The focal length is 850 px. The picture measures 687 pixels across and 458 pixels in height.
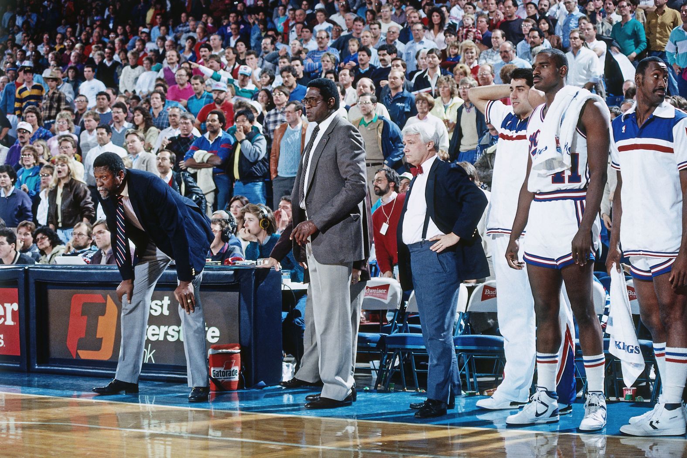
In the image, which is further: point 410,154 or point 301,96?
point 301,96

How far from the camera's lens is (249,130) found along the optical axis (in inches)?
435

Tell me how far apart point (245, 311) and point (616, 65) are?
22.6ft

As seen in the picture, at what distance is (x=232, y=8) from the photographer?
664 inches

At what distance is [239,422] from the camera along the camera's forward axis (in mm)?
4945

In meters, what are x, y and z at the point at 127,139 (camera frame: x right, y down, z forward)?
(-2.90, -1.20, 11.42)

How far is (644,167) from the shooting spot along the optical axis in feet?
14.5

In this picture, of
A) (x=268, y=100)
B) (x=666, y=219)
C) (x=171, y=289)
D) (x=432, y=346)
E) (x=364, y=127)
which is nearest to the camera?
(x=666, y=219)

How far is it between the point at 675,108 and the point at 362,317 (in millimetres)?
4055

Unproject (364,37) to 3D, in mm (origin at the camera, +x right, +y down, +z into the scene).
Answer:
(326, -2954, 13078)

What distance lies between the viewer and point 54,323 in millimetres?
7266

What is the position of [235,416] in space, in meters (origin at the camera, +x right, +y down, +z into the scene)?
(-0.66, 1.14, 5.16)

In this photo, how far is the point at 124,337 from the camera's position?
6.10m

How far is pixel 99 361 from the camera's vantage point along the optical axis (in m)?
6.99

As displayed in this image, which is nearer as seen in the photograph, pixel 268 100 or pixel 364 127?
pixel 364 127

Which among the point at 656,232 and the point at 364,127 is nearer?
the point at 656,232

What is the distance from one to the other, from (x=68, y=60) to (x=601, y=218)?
1413cm

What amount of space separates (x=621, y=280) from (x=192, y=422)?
2.56 m

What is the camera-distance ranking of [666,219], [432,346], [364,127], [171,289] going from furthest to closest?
1. [364,127]
2. [171,289]
3. [432,346]
4. [666,219]

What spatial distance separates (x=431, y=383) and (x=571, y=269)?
46.9 inches

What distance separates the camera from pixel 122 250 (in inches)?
234

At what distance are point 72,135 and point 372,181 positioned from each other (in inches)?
207

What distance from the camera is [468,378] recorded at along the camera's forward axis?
5949 millimetres
